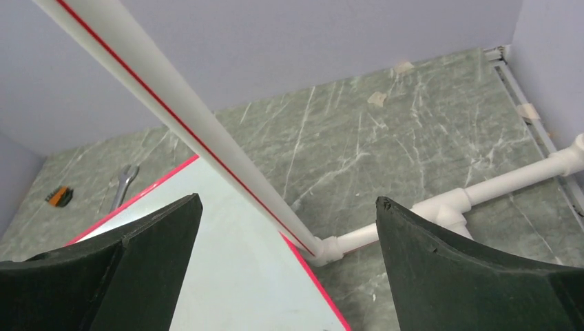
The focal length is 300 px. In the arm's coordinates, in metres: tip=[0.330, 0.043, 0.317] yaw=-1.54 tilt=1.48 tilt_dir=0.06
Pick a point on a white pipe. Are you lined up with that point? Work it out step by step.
White pipe: pixel (98, 22)
Spot straight below the gripper: (368, 306)
Gap right in the image ≈ -0.051 m
Gap up in the image ≈ 0.046 m
Image right, in the arm's axes = (cos(yaw), sin(yaw)) = (cos(-1.54), sin(-1.54)) = (0.031, -1.000)
Image up, in the arm's axes = (-sin(yaw), cos(yaw)) = (1.000, 0.031)
Move = gap right × image right + gap up × image up = -0.051 × (0.031, -1.000) + 0.046 × (1.000, 0.031) = (0.044, 0.052) m
Target = tip + move = (0.330, 0.043) + (0.044, 0.052) = (0.374, 0.095) m
Length of the move = √(0.044² + 0.052²) = 0.068 m
Lined up (within 0.02 m)? 0.068 ≥ 0.02, so no
